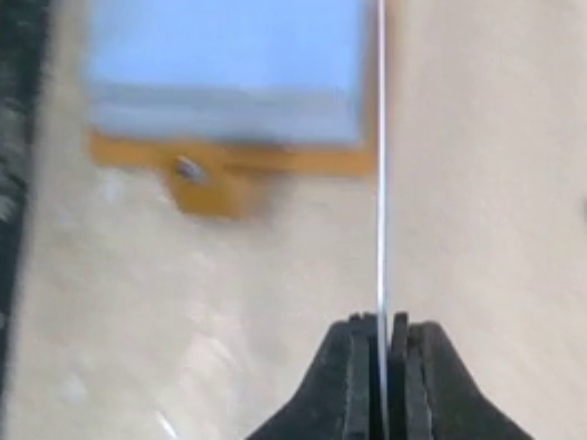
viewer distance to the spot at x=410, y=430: 96 mm
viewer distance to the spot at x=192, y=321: 337 mm
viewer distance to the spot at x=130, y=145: 339 mm
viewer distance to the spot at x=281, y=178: 330 mm
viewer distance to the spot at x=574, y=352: 302 mm
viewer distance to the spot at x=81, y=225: 349 mm
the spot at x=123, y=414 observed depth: 342 mm
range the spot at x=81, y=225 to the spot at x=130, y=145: 34 mm
